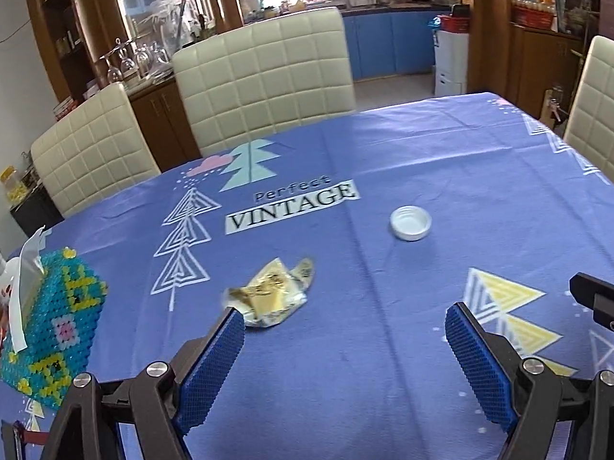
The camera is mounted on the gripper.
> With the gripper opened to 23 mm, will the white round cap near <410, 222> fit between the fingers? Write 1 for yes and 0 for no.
0
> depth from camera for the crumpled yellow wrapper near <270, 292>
Looks like 254 mm.
